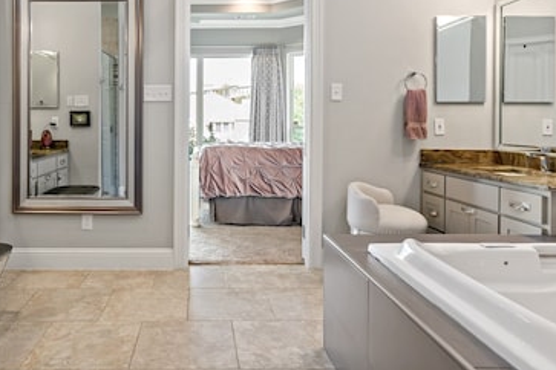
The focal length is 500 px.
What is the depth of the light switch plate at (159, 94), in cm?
342.6
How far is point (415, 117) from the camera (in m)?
3.36
